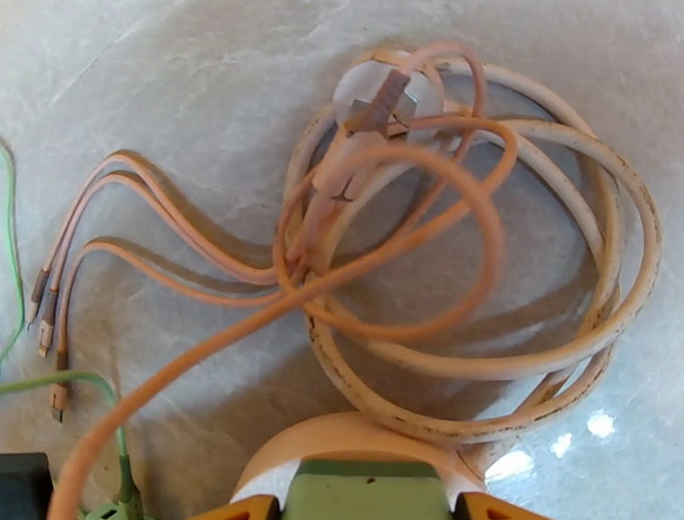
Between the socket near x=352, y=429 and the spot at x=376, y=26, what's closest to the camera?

socket near x=352, y=429

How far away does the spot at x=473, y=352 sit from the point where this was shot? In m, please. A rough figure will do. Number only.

0.15

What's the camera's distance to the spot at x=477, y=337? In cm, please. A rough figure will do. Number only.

15

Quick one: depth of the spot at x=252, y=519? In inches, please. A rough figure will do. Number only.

3

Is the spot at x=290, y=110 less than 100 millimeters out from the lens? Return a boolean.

False

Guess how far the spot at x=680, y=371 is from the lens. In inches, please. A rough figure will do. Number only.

5

